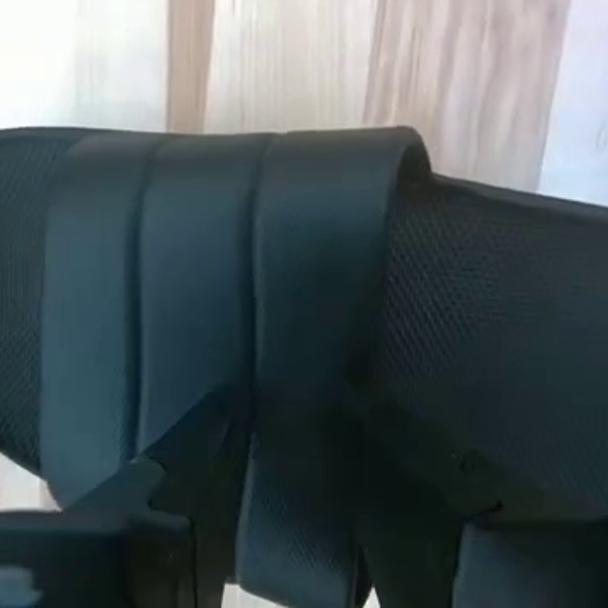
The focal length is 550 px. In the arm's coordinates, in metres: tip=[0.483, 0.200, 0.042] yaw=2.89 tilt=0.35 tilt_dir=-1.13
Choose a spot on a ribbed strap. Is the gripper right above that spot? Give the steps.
Ribbed strap: at (201, 286)
Where the gripper would land: (290, 399)
Error right in the image ≈ -0.017 m
Error up in the image ≈ 0.022 m
Image right, in the arm's axes = (cos(yaw), sin(yaw)) = (cos(2.89), sin(2.89)) = (-0.969, 0.249)
Image up, in the arm's axes = (-sin(yaw), cos(yaw)) = (-0.249, -0.969)
Move = error right × image right + error up × image up = -0.017 × (-0.969, 0.249) + 0.022 × (-0.249, -0.969) = (0.011, -0.026) m
Target = tip + move = (0.483, 0.200) + (0.011, -0.026) = (0.494, 0.174) m
Length of the move = √(0.011² + (-0.026)²) = 0.028 m
Lined up (within 0.02 m)? 0.028 ≥ 0.02, so no
